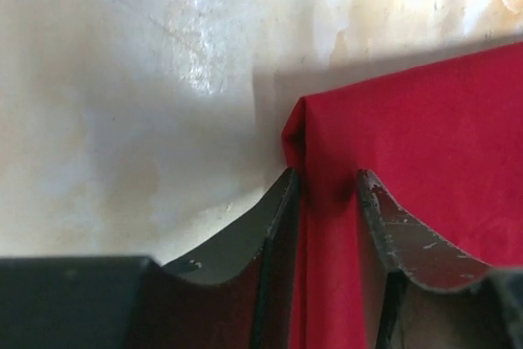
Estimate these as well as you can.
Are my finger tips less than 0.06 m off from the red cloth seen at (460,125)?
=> no
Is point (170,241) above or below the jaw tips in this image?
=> below
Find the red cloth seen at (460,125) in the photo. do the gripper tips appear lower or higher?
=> lower
